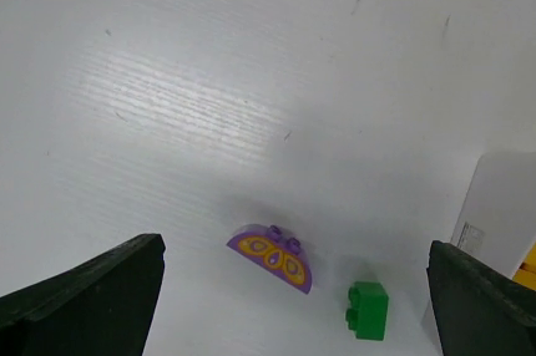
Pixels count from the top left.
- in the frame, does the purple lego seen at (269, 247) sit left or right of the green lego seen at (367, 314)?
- left
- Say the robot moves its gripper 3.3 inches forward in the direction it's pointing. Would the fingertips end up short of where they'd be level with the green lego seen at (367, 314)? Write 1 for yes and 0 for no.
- 0
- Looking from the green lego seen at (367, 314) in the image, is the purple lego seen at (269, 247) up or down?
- up
